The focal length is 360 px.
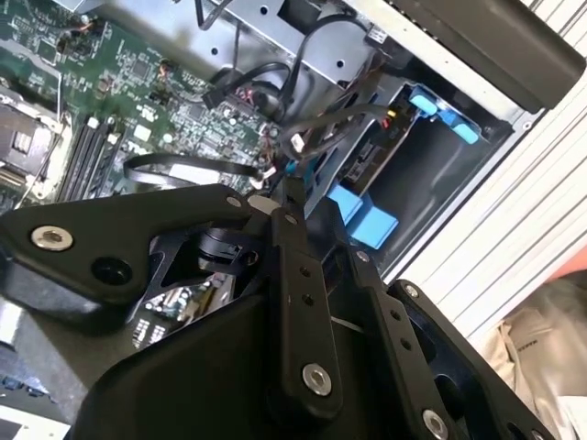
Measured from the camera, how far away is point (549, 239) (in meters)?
0.433

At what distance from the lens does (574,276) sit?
0.729 metres

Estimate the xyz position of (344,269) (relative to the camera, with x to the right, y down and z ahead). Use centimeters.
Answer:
(1.7, 1.6, 11.8)

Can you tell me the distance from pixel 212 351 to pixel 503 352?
61.5cm

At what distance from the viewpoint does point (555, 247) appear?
0.439m

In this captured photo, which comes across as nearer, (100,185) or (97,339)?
(97,339)

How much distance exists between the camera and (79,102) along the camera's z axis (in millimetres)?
332

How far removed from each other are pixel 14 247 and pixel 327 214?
10.1 centimetres

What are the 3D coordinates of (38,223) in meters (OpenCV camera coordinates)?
(-0.048, 0.001, 0.067)

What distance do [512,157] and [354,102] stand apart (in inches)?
8.78

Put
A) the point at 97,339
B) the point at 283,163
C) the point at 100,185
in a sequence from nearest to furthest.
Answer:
the point at 97,339, the point at 283,163, the point at 100,185

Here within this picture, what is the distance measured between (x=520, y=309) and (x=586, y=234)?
239 millimetres

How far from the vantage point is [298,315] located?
0.076 meters

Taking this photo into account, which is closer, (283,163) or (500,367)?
(283,163)

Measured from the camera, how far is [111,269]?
7.0 cm

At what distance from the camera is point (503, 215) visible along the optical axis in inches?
16.38

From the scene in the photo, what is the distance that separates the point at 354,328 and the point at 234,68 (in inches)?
11.88

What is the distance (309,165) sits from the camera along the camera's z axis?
274 millimetres

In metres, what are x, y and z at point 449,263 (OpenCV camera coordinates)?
(0.194, 0.055, 0.446)

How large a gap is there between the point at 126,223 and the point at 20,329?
0.089 ft

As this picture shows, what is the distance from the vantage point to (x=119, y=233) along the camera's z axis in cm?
7.5

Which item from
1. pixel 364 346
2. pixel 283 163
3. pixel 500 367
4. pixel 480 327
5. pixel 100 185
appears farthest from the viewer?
pixel 500 367

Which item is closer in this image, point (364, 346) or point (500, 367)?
point (364, 346)
